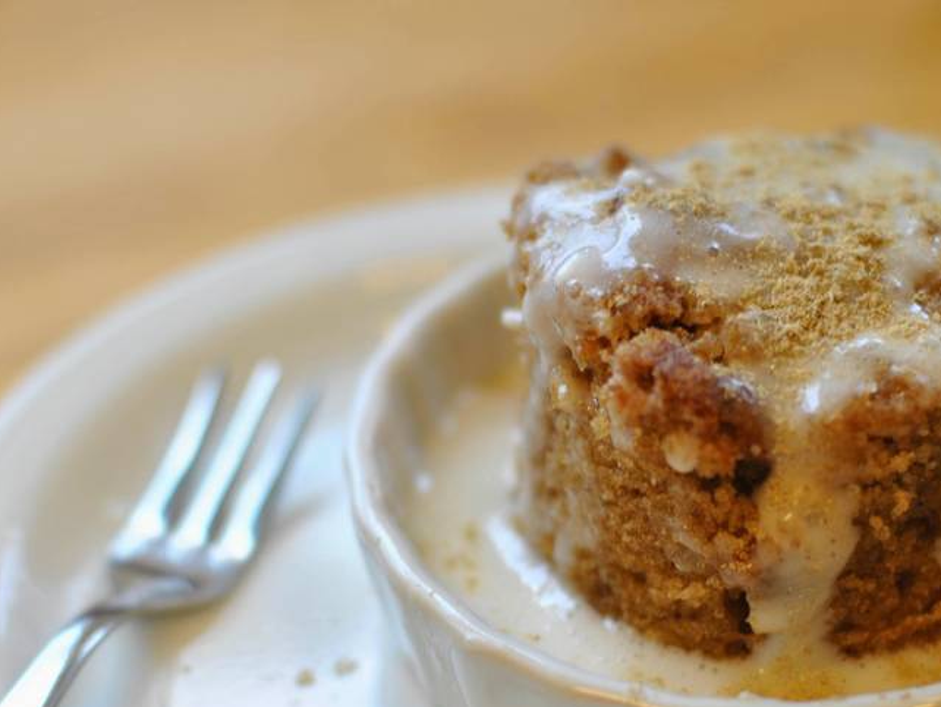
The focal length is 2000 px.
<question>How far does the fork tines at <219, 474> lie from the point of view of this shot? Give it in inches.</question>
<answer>about 11.4 in</answer>
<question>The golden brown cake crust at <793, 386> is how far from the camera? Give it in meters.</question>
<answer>about 0.227 m</answer>
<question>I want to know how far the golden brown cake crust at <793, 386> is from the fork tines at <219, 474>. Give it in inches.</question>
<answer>about 3.9 in</answer>
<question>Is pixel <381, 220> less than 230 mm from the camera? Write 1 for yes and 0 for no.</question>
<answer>0</answer>
